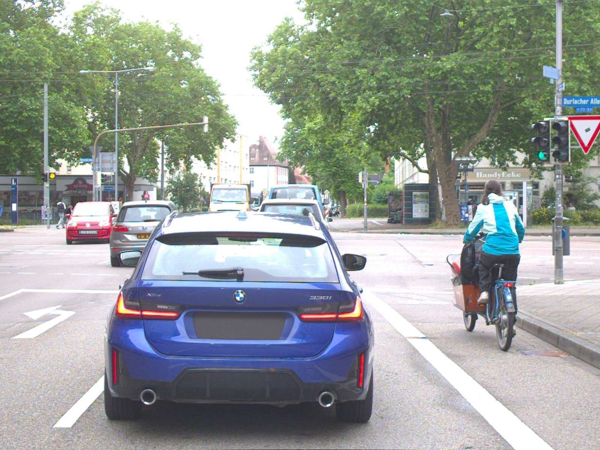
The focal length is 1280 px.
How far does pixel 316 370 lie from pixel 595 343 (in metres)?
6.51

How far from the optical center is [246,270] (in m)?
7.91

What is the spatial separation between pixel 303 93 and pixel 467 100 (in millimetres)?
8906

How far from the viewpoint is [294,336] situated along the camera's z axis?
7840 millimetres

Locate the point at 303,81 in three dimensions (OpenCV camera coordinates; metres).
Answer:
(0.19, -7.59, 68.58)

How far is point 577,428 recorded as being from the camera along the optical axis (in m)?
8.92

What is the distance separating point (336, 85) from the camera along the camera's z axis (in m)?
66.6

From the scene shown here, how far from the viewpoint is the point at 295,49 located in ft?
224

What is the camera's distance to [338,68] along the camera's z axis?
222ft

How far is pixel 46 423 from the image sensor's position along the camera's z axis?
28.9ft

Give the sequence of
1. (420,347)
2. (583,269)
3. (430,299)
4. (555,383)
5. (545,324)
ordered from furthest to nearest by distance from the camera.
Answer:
(583,269) → (430,299) → (545,324) → (420,347) → (555,383)

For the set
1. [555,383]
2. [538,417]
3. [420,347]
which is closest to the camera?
[538,417]

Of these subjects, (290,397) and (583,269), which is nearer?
(290,397)

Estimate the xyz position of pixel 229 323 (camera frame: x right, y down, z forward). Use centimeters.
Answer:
(-43, 59, 779)

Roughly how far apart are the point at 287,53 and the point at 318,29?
4870 millimetres

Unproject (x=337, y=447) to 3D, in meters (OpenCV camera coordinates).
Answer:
(0.24, 1.40, 8.12)

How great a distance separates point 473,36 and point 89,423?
220 feet

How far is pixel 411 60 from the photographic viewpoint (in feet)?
218

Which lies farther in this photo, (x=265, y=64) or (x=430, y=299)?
(x=265, y=64)

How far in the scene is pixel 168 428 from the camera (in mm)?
8313

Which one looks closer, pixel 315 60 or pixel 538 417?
pixel 538 417

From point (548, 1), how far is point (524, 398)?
56.1 m

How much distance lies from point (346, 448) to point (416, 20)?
62.0 metres
